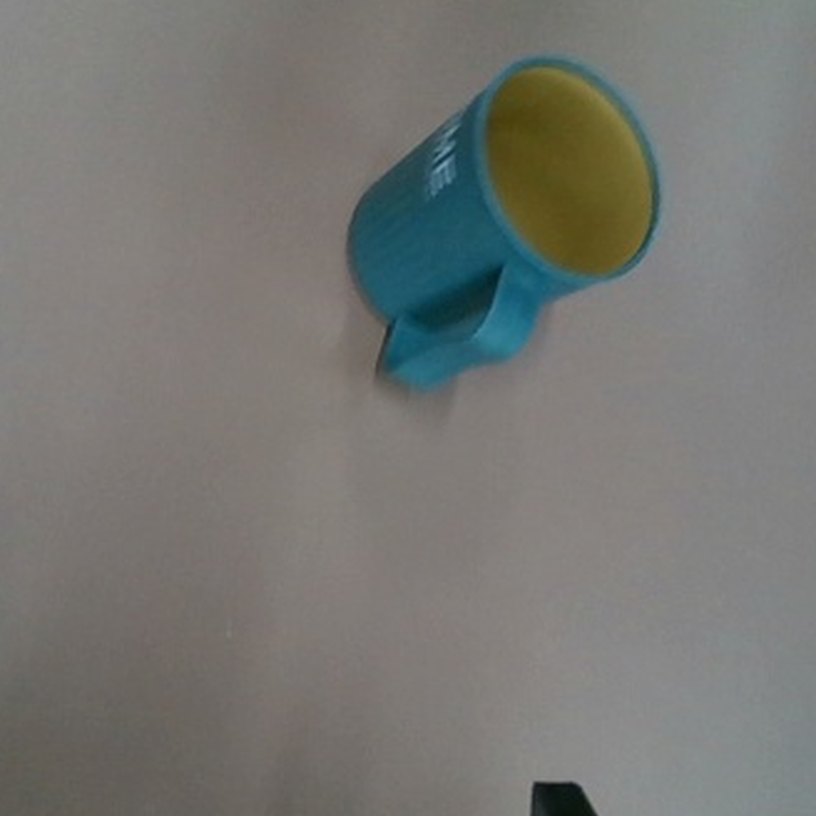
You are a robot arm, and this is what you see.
Operator: What's the actual width across the cup? [mm]
Robot: 73
Operator: Where along the depth axis is the cup, counting from the camera? [mm]
Robot: 311
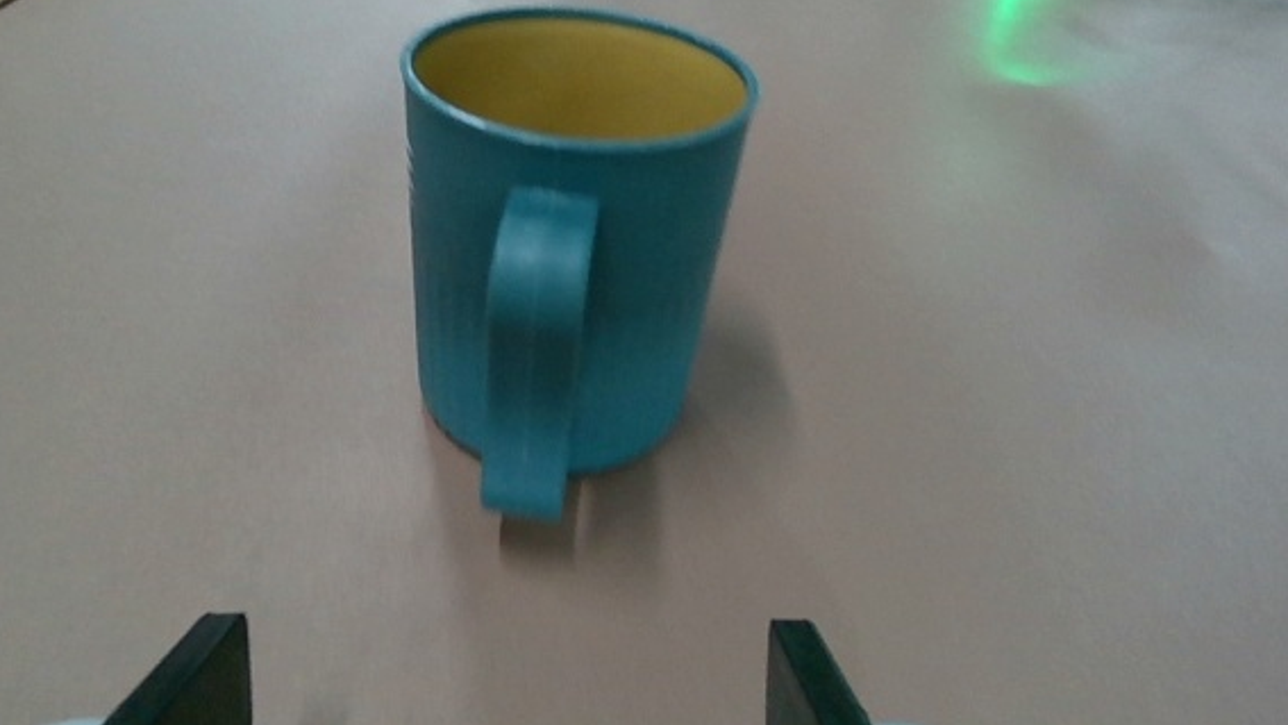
Operator: Where along the depth axis is the cup, counting from the camera? [mm]
Robot: 162
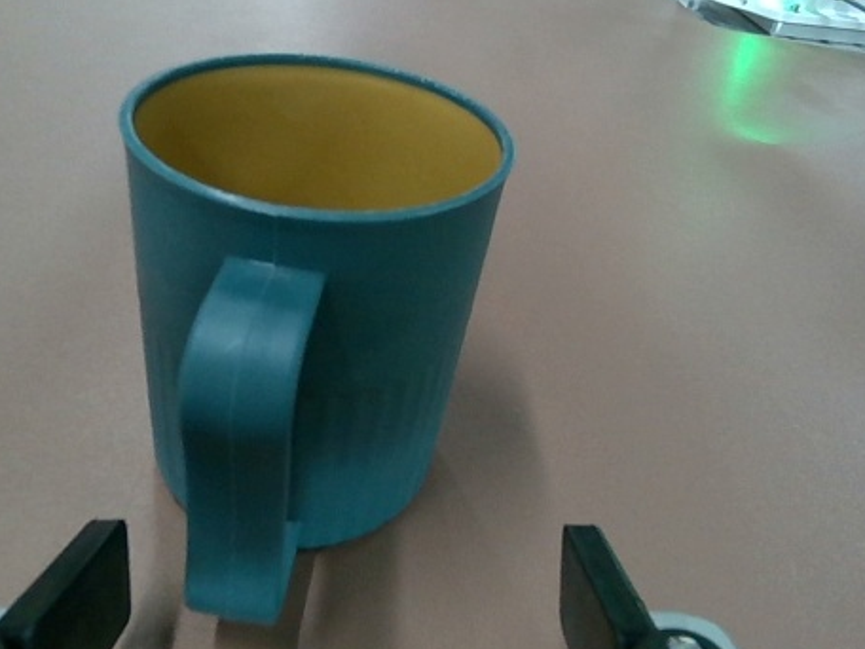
Operator: Where along the depth axis is the cup, counting from the camera? [mm]
Robot: 130
